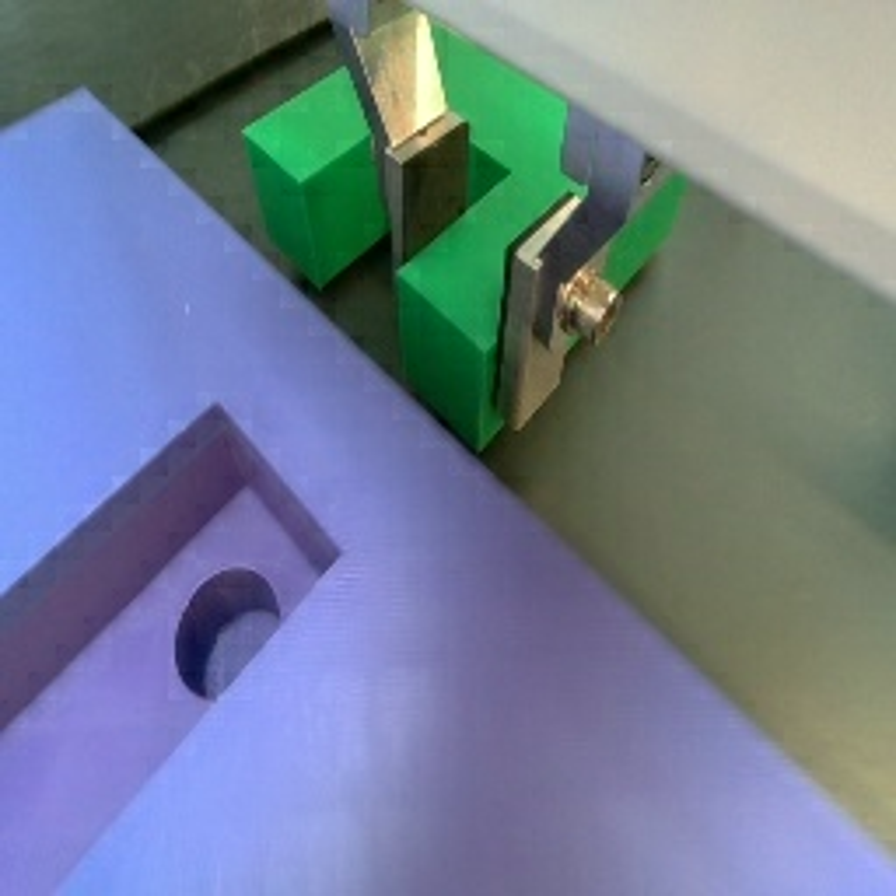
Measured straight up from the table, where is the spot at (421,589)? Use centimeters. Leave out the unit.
5.4
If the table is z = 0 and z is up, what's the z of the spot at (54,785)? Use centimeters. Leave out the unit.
3.4
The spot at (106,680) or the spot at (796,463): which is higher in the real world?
spot at (106,680)
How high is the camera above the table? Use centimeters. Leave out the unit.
12.8
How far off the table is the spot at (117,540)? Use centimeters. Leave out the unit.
4.6
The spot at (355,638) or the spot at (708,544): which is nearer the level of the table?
spot at (708,544)
